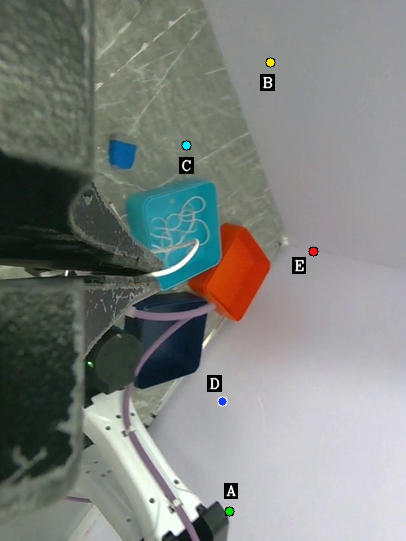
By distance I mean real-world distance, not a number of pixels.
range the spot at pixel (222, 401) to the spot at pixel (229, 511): 239 mm.
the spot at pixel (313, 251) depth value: 1067 mm.
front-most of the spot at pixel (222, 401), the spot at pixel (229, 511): The spot at pixel (229, 511).
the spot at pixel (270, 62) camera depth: 714 mm.
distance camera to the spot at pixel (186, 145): 752 mm.
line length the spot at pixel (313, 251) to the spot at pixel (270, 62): 527 mm.
